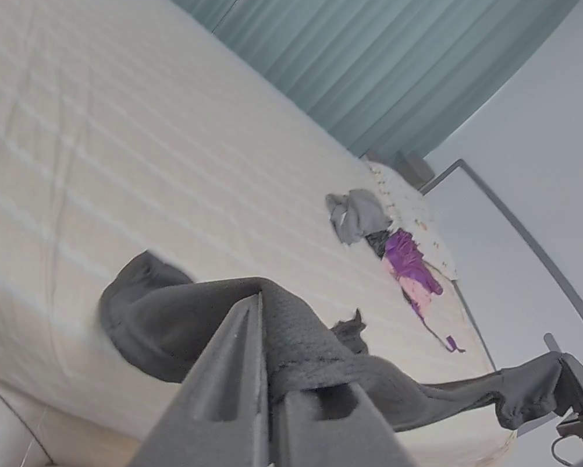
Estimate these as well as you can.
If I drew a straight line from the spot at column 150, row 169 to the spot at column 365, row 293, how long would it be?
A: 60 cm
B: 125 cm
A
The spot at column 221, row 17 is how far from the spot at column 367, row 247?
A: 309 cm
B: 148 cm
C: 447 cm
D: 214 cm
B
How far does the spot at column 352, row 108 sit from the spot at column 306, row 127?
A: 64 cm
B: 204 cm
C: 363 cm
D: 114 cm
A
